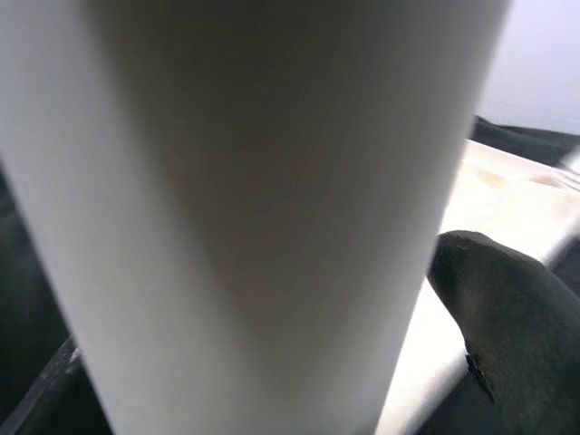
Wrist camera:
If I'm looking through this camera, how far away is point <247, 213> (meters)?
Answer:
0.046 meters from the camera.
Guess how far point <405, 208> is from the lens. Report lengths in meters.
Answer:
Its depth is about 0.073 meters.
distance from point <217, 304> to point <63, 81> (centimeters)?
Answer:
Somewhere around 5.7 centimeters.
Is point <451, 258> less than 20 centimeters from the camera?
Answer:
yes
